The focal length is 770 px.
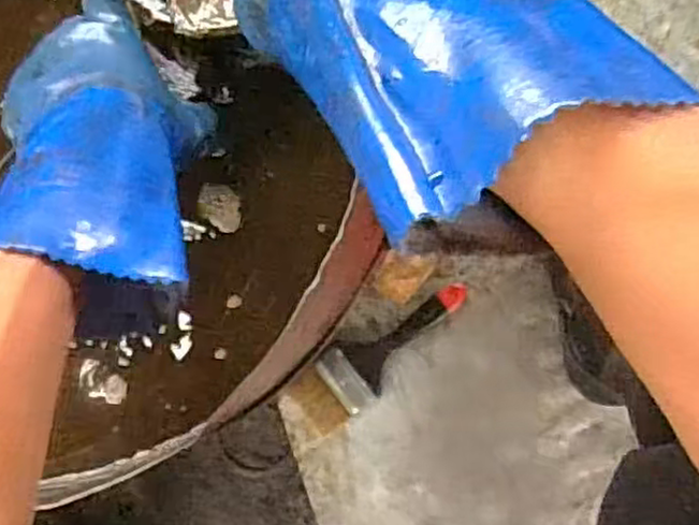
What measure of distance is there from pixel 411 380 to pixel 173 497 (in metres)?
0.281

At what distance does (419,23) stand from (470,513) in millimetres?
678

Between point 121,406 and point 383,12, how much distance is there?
377 mm

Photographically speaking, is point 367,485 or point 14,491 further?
point 367,485

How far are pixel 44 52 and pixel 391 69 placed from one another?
0.987ft

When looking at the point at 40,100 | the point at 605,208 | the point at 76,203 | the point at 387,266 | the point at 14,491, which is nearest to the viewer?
the point at 605,208

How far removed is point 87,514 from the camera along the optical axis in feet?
2.512

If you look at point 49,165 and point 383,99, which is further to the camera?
point 49,165

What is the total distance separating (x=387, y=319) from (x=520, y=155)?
590 mm

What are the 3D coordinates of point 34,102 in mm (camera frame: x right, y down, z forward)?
(-172, -87, 424)

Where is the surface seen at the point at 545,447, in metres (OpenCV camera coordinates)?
(0.199, 0.187, 0.773)

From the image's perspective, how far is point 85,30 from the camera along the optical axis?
0.439 m

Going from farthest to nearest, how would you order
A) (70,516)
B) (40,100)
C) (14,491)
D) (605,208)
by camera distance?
1. (70,516)
2. (40,100)
3. (14,491)
4. (605,208)

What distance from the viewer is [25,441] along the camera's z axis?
1.033ft

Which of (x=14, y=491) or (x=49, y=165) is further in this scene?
(x=49, y=165)

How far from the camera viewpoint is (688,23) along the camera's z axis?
2.574 feet

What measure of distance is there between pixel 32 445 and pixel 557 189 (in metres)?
0.242

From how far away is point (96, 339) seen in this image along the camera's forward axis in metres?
0.511

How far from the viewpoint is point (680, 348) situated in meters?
0.205

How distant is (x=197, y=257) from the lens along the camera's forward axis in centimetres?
50.4

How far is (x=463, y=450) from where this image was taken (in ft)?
2.582

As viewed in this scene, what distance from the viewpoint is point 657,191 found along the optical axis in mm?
188

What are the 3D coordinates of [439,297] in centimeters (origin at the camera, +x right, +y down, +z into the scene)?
(9.1, 3.6, 77.3)
